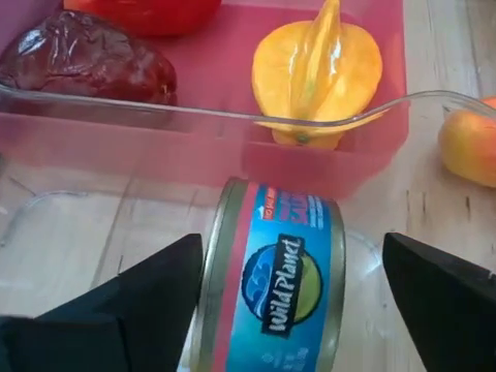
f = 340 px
If the yellow starfruit and the dark red fruit at [84, 67] swapped places, on which side of the dark red fruit at [84, 67] would the yellow starfruit then be in the image, right or left?
Answer: left
If a tool sweeps the dark red fruit at [84, 67] rightward in the camera image, does the dark red fruit at [84, 67] get closer to the yellow starfruit?
Answer: yes
